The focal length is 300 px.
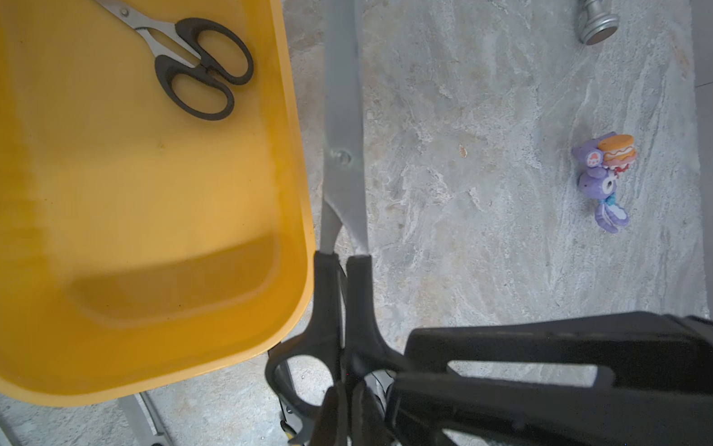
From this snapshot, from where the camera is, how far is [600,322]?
8.3 cm

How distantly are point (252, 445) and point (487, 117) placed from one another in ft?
1.038

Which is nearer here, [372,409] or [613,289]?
[372,409]

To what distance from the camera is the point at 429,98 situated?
9.93 inches

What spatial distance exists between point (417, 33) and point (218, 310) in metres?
0.248

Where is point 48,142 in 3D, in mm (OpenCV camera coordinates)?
(-179, -44, 175)

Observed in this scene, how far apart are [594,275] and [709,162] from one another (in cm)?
22.4

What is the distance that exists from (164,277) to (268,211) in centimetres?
7.8

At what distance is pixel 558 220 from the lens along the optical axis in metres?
0.312

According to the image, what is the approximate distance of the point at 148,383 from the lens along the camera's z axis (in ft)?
0.502

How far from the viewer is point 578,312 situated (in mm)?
334

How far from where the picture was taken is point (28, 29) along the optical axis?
16.9 cm

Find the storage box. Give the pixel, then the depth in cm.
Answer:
(292,130), 16.2 cm

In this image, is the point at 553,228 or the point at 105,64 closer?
the point at 105,64

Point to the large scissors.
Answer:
[342, 106]

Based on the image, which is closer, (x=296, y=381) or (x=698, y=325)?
(x=698, y=325)

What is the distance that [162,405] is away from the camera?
207mm

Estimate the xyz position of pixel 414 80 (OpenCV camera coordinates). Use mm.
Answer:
(47, -108, 246)

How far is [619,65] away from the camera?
0.320 meters
